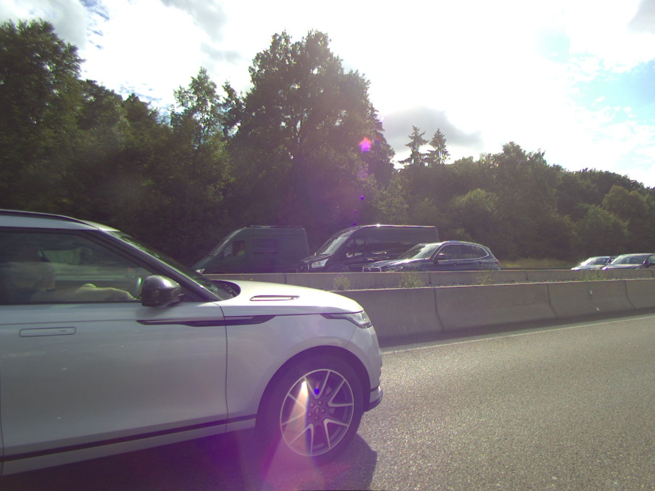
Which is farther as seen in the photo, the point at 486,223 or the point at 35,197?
the point at 486,223

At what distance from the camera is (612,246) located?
206 ft

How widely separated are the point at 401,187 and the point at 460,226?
1517 centimetres

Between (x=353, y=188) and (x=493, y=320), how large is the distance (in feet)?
126

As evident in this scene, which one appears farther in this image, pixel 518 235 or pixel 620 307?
pixel 518 235

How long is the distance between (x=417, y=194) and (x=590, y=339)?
65862 millimetres

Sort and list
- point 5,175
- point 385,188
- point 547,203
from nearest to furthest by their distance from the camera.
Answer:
point 5,175, point 385,188, point 547,203

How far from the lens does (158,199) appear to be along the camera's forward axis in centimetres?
3839

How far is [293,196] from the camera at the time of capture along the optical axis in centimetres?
4460

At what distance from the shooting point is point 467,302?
7.95 meters

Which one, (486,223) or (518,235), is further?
(518,235)

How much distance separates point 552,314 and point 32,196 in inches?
1531

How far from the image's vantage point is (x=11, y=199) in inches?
1456

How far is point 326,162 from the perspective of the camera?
1672 inches

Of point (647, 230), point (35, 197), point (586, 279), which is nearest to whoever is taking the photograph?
point (586, 279)

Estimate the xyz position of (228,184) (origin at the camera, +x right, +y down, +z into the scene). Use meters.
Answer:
(-11.62, -6.92, 48.23)

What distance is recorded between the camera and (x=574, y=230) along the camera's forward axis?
62.3 meters

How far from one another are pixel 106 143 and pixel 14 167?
748 cm

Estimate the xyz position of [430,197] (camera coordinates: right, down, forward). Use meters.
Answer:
(18.24, -8.22, 70.82)

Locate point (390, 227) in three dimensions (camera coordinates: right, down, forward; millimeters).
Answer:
(8230, -2251, 51865)

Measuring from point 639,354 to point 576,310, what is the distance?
3.90 m

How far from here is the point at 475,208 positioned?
61961 millimetres

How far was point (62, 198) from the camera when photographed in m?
32.8
